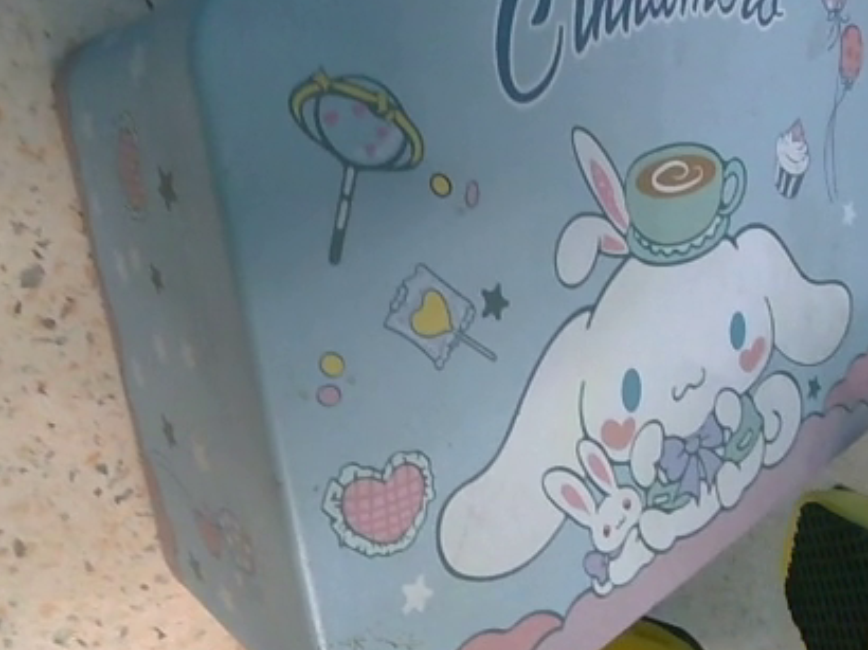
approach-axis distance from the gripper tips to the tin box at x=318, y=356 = 3 cm.
